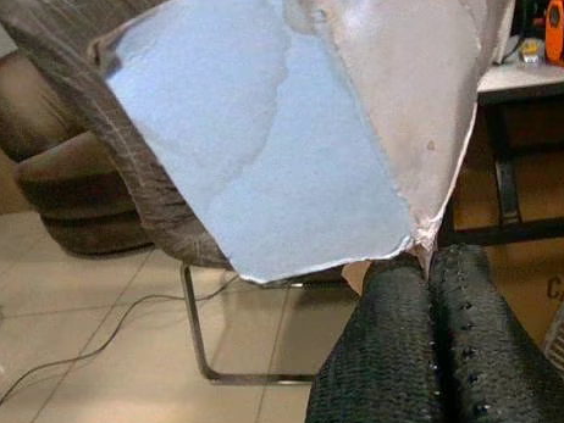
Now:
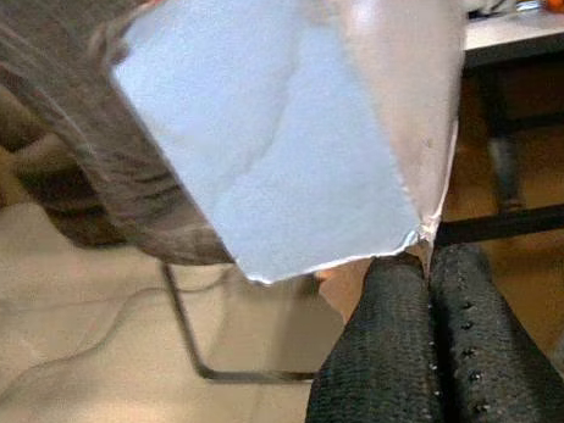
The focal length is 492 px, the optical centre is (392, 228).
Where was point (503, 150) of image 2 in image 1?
[504, 172]
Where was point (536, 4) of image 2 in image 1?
[536, 57]
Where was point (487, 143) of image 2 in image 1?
[491, 166]
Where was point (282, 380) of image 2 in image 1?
[283, 382]
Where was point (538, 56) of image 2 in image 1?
[540, 97]
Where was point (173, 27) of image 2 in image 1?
on the gripper
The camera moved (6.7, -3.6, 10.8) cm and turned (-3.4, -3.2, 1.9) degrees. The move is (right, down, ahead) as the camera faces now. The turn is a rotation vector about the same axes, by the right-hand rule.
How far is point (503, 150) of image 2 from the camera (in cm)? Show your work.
Same point in image 1: (504, 172)
Lens distortion: small
Corrected for the turn = (504, 172) rotated by (3.4, 3.2, -1.9) degrees = (532, 137)
Shift in x = 532 - 503 = 29 px
Pixels from centre = 532 - 392 = 140 px
Depth = (focal length · move right - pixels from centre · move ahead) / shift = (492 · 6.7 - 140 · 10.8) / 29 = (3296.4 - 1512) / 29 = 1784.4 / 29 = 61.5 cm
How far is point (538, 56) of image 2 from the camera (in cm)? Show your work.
Same point in image 1: (540, 97)
Lens distortion: small
Corrected for the turn = (540, 97) rotated by (3.4, 3.2, -1.9) degrees = (568, 57)
Shift in x = 568 - 538 = 30 px
Pixels from centre = 568 - 392 = 176 px
Depth = (focal length · move right - pixels from centre · move ahead) / shift = (492 · 6.7 - 176 · 10.8) / 30 = (3296.4 - 1900.8) / 30 = 1395.6 / 30 = 46.5 cm
